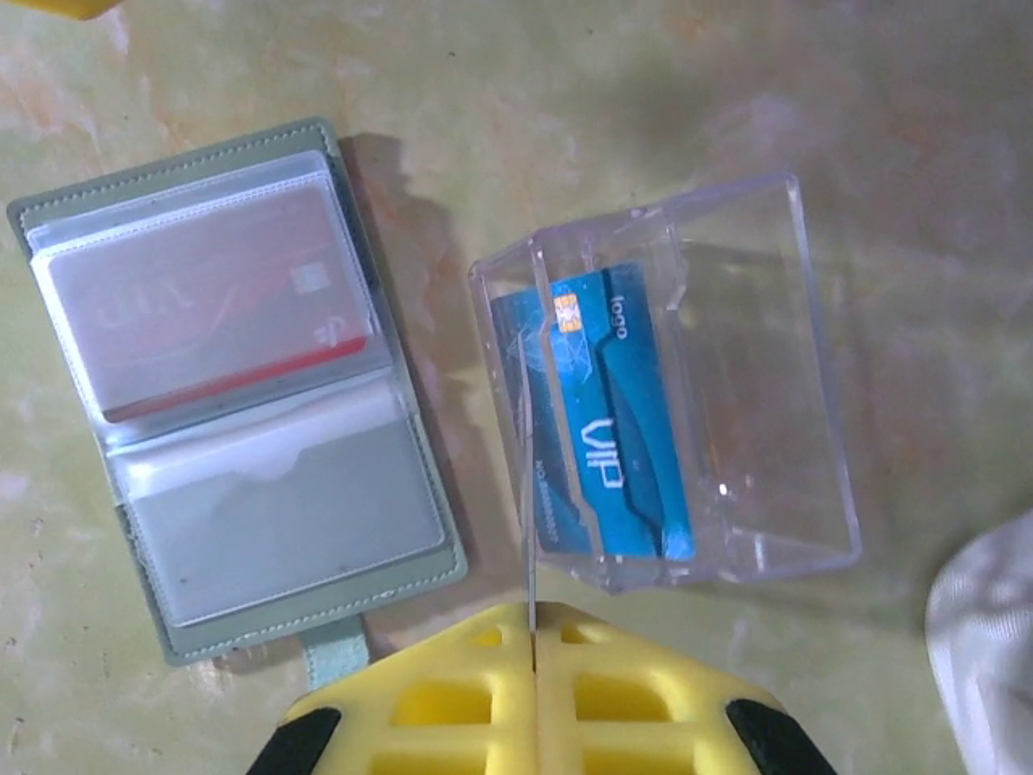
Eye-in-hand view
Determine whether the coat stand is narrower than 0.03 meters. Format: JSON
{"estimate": null}
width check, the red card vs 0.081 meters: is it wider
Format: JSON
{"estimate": false}
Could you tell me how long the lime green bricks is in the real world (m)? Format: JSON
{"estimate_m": null}
